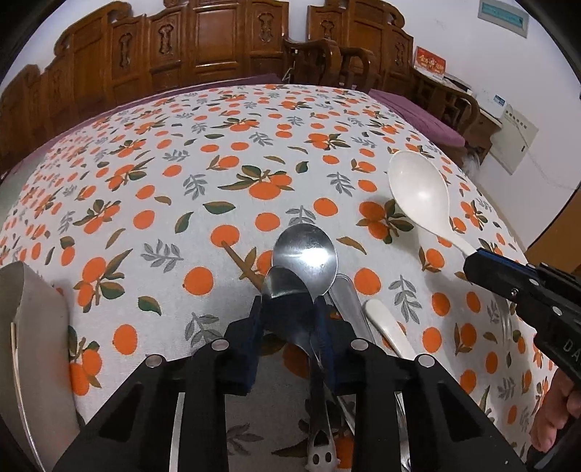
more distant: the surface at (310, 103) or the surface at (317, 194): the surface at (310, 103)
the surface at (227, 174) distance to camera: 0.203m
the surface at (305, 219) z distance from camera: 0.178m
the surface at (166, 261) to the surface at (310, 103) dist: 0.372m
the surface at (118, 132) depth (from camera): 0.265m
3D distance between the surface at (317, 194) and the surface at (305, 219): 0.034m
